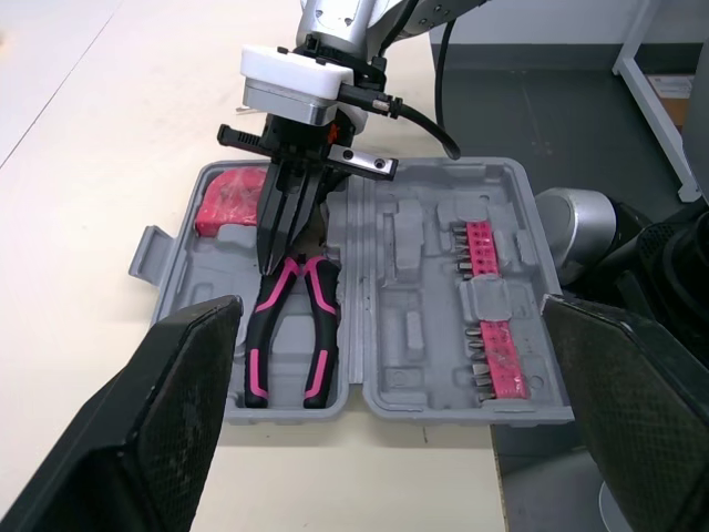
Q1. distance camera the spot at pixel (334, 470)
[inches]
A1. 8.9

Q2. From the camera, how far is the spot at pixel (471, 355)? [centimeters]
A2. 25.3

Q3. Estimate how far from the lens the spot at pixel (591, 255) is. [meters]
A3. 0.377

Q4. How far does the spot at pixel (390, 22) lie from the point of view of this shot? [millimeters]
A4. 255

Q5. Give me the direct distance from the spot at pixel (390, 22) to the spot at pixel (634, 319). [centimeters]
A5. 23.9

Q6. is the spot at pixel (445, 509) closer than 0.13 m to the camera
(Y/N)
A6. N

